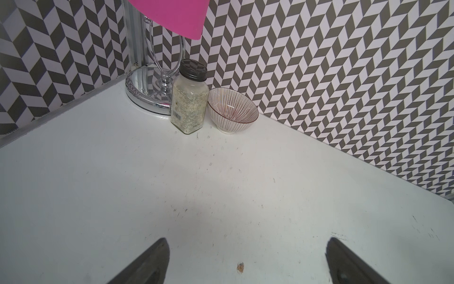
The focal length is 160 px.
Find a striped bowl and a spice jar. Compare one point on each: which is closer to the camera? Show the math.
Striped bowl: pixel (234, 113), depth ≈ 38.5 cm
Spice jar: pixel (189, 90), depth ≈ 25.9 cm
Compare the depths: 25.9 < 38.5
Closer: spice jar
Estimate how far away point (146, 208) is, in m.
0.211
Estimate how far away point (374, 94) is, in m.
0.437
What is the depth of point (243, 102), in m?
0.379
